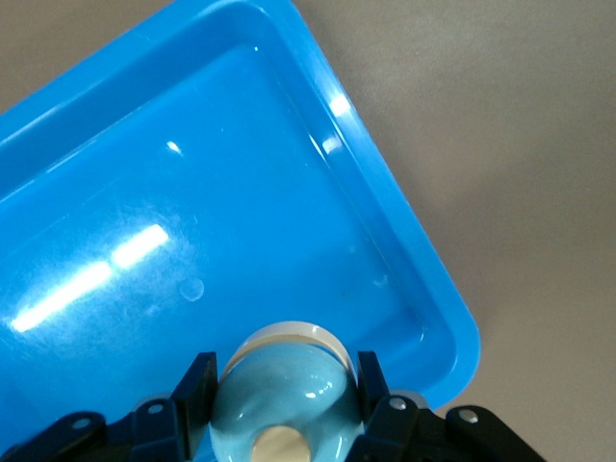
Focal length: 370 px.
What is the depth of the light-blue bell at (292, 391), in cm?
13.7
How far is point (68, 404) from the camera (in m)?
0.244
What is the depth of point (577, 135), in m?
0.231
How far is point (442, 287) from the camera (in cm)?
20.9
